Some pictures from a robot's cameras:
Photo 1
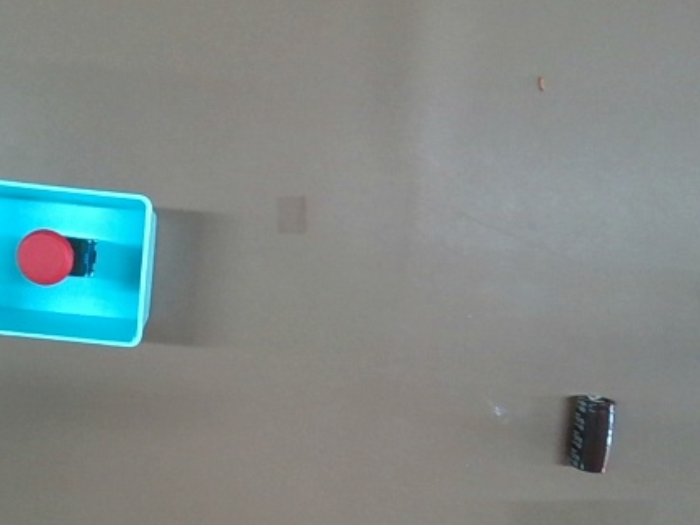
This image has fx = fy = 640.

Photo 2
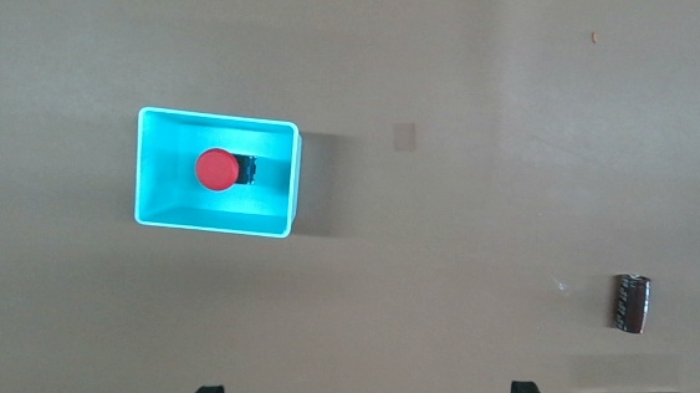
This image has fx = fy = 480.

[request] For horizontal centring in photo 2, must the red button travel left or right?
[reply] right
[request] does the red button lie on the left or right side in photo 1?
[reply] left
